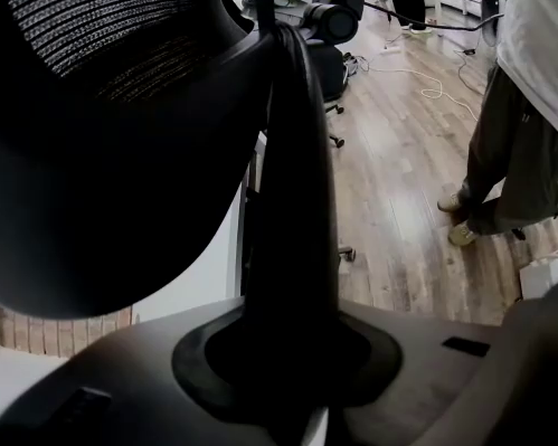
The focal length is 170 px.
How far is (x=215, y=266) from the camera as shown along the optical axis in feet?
1.31

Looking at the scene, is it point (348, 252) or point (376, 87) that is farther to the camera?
point (376, 87)

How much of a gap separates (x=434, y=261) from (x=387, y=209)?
0.40 metres

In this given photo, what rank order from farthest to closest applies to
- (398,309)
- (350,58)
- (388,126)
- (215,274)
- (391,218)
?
(350,58)
(388,126)
(391,218)
(398,309)
(215,274)

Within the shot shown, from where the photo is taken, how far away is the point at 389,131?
102.0 centimetres

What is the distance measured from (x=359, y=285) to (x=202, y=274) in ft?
2.76

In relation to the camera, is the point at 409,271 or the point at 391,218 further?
the point at 391,218

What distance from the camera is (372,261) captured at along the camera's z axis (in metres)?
0.89

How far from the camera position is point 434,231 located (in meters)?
0.73

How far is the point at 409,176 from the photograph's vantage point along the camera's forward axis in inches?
34.69

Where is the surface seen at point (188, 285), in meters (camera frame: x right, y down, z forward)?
(-0.253, 0.179, 0.432)

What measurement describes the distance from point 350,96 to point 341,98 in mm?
93

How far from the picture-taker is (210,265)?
1.343 feet

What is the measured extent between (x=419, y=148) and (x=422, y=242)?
646 mm

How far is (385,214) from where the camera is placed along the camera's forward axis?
916 millimetres

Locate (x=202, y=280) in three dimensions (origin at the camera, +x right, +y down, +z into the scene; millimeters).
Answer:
(-196, 150, 410)

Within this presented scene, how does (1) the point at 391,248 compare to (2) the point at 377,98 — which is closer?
(1) the point at 391,248

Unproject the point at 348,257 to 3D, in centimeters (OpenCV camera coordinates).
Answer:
(41.7, 21.4, 96.9)

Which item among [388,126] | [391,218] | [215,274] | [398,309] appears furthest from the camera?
[388,126]

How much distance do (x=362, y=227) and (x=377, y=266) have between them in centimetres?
24.9

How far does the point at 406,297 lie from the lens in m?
0.73

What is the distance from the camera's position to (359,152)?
3.662 ft

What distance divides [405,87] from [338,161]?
3.322 ft
